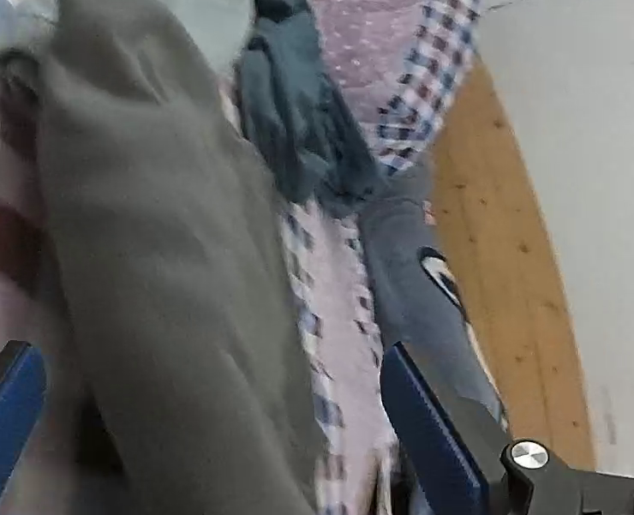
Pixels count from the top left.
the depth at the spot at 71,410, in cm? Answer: 15.0 cm or so.
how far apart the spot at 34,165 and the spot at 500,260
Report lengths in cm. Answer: Around 115.9 cm.
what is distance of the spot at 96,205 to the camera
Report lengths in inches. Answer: Somewhere near 5.1 in.
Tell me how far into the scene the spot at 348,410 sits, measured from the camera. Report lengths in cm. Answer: The depth is 51.1 cm.
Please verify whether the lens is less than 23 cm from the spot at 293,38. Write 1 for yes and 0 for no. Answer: 0
